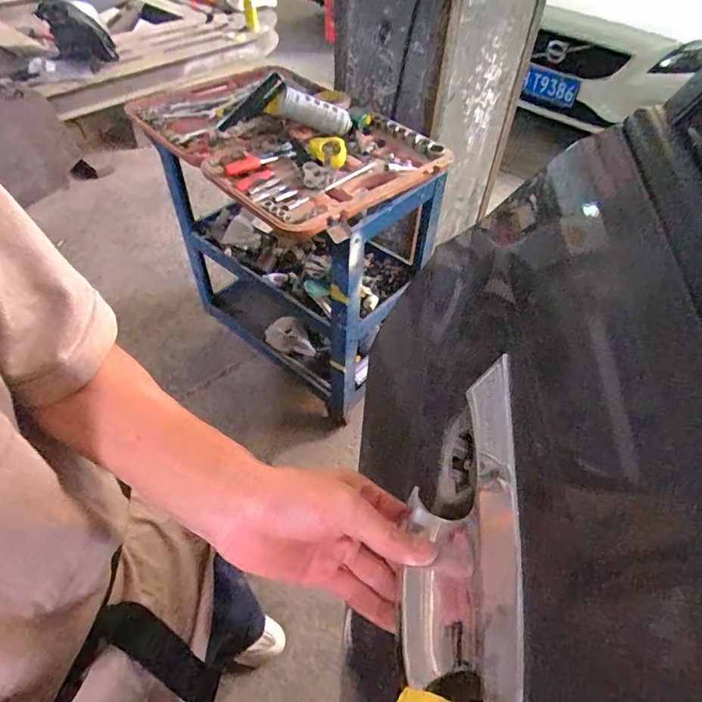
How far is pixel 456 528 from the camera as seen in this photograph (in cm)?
30.1

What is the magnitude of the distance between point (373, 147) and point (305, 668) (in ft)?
4.19

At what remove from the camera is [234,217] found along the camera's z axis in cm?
148.8

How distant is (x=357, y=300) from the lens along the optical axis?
1156mm

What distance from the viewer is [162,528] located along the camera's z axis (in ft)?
1.46

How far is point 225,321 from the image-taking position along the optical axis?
1.67 m

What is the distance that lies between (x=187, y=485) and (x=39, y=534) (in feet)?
0.27

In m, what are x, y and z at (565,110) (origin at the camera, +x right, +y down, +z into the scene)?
(1.104, -1.236, 2.466)

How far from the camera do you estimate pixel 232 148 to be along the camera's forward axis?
1.07 m

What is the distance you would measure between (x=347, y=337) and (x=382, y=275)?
30.8 cm

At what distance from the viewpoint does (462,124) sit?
129.7cm

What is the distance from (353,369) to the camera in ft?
4.70

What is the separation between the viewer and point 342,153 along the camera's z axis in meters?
1.03

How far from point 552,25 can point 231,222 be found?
1.73m

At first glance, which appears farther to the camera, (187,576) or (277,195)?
(277,195)

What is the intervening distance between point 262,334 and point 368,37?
0.93m

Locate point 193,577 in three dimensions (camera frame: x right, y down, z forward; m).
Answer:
(-0.155, 0.223, 0.471)

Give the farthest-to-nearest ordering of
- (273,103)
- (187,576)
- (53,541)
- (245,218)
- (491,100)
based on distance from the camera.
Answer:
(245,218)
(491,100)
(273,103)
(187,576)
(53,541)

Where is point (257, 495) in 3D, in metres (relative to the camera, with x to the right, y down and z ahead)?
(-0.055, 0.085, 0.283)

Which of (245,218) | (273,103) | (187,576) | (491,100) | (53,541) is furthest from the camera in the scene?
(245,218)

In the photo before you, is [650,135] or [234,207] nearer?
[650,135]

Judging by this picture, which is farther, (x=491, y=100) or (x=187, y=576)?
(x=491, y=100)

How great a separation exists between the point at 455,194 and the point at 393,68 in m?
0.43
